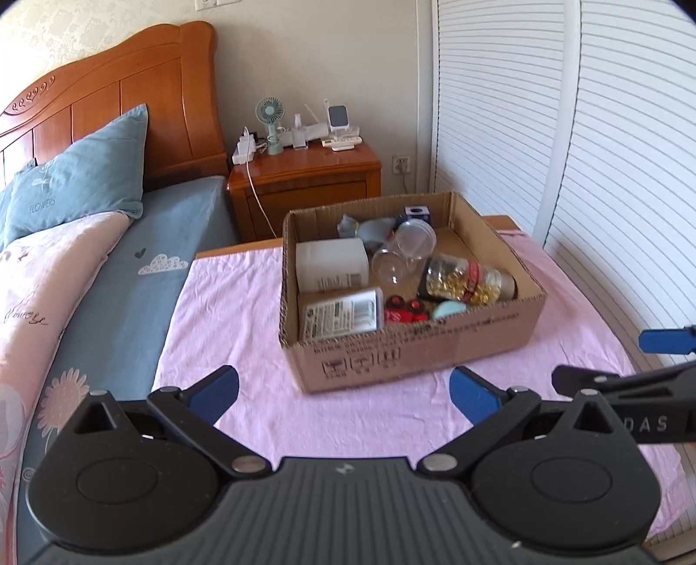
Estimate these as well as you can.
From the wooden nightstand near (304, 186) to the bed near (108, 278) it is 62.0 cm.
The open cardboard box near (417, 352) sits 28.4 cm from the camera.
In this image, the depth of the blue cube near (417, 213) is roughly 42.6 cm.
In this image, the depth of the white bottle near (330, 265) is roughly 37.2 cm.
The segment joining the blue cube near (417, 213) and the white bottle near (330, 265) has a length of 14.9 cm.
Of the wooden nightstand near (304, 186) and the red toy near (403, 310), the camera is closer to the red toy.
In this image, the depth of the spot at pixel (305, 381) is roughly 28.8 cm.
